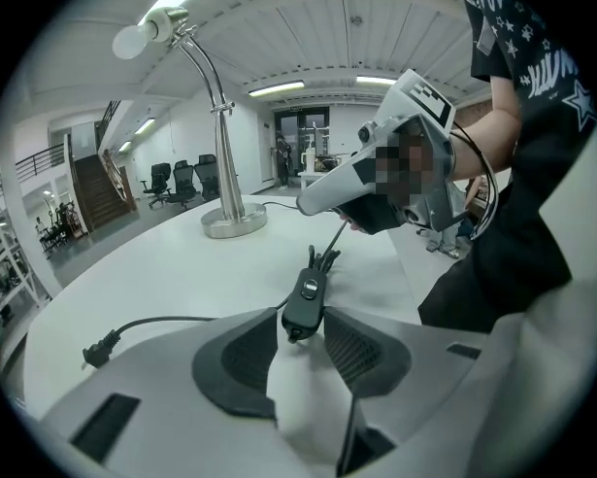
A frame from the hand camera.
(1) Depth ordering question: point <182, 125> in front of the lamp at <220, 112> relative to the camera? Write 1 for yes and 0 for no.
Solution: 0
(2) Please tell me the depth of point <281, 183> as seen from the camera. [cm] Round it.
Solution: 421 cm.
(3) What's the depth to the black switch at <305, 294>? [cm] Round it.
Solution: 11 cm.
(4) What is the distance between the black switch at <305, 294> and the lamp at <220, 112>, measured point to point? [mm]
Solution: 331 mm.
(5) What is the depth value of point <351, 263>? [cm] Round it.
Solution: 20 cm.
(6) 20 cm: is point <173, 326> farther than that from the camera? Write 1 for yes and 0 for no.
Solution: 0
